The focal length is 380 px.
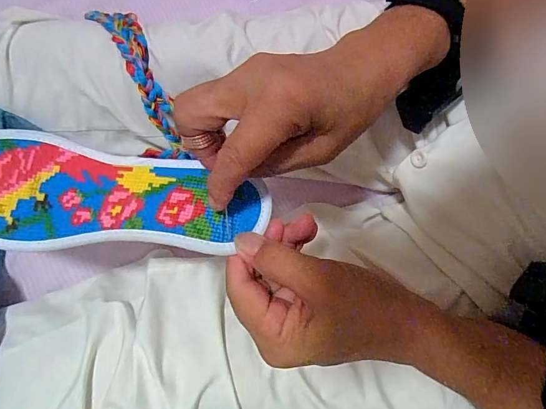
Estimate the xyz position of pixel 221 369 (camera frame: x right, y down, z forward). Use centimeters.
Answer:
(-3.3, 10.8, 26.6)

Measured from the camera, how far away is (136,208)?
244 millimetres

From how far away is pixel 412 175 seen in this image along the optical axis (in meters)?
0.31

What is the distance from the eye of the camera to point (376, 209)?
1.185 ft

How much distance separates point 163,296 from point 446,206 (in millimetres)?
233

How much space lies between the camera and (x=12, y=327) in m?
0.32

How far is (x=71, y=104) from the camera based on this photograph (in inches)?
13.70

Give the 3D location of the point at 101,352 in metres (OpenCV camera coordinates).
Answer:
(-0.120, 0.102, 0.287)

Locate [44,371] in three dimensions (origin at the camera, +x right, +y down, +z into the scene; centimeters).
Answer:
(-16.5, 11.9, 30.0)

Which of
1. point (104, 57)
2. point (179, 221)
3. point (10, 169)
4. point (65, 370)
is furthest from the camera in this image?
point (104, 57)

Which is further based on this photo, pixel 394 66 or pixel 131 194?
pixel 131 194

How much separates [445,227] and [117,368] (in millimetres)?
264

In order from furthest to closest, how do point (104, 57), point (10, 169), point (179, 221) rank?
point (104, 57), point (10, 169), point (179, 221)

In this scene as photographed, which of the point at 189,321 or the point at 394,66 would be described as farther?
the point at 189,321

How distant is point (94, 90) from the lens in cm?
34.1

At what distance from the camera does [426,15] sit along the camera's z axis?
0.757 feet

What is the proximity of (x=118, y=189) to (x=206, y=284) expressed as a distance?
9.7 centimetres

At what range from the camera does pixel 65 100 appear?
1.138ft

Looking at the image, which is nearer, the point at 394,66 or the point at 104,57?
the point at 394,66

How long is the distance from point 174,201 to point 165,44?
0.510 ft

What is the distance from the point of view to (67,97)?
1.134 feet

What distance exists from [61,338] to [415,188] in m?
0.30

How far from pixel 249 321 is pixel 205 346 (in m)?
0.07
